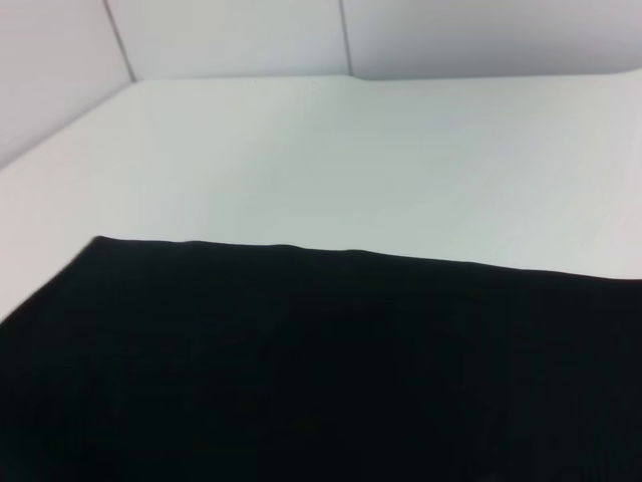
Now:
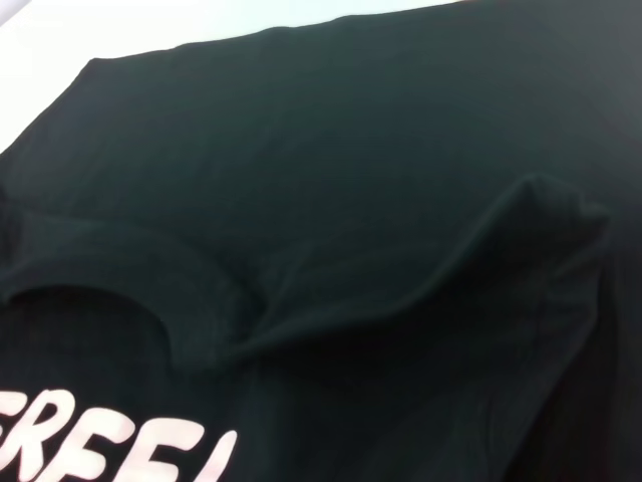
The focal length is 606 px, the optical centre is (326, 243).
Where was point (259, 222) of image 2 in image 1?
out of view
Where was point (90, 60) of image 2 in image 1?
[96, 237]
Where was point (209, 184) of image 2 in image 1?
[202, 433]
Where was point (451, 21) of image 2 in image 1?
[460, 280]
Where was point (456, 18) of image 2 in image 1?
[465, 277]
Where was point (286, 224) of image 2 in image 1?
out of view
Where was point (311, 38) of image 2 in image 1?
[320, 263]
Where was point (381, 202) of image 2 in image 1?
out of view
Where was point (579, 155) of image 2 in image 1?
out of view
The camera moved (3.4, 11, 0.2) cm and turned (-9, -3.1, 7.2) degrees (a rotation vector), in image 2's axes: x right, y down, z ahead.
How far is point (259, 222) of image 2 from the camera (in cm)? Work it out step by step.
Same point in image 1: out of view, so can't triangulate
Depth by eye: about 37.8 cm
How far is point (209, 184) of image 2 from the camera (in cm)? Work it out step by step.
Same point in image 1: (202, 433)
Lens distortion: small
Corrected for the turn = (202, 433) rotated by (9, 3.1, -7.2) degrees = (257, 343)
Disparity in y = 343 - 184 = 159 px
Pixels from centre = 343 - 243 = 100 px
Depth = (focal length * move down - pixels from centre * move ahead) / disparity = (606 * 11 - 100 * 0.2) / 159 = (6666 - 20) / 159 = 6646 / 159 = 41.8 cm
